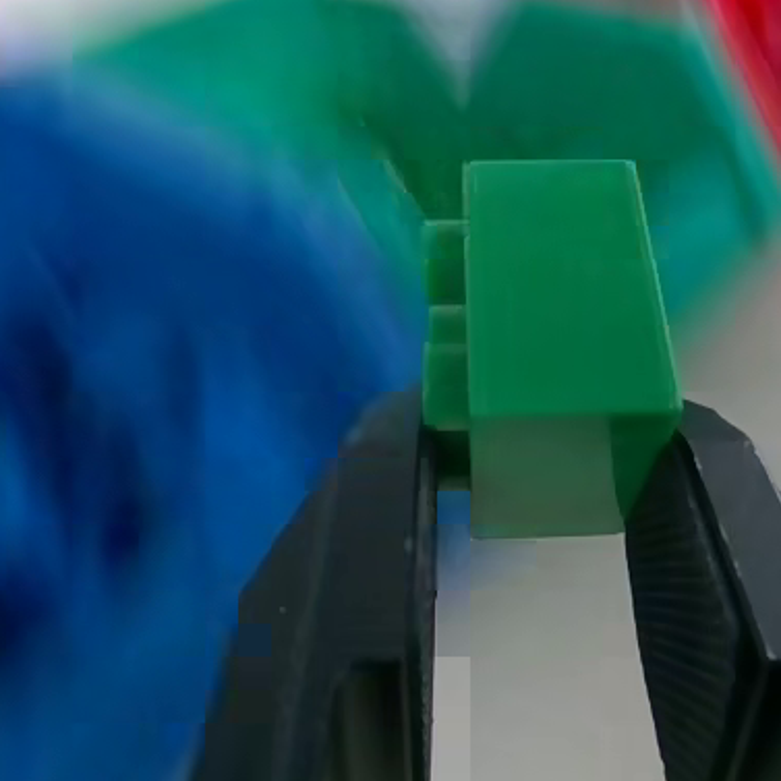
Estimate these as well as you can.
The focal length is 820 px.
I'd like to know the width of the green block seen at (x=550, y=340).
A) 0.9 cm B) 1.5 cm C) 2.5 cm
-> C)
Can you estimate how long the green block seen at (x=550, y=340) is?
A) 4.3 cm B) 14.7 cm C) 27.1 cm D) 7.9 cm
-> A)
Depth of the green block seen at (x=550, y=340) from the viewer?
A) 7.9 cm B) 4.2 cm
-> A)
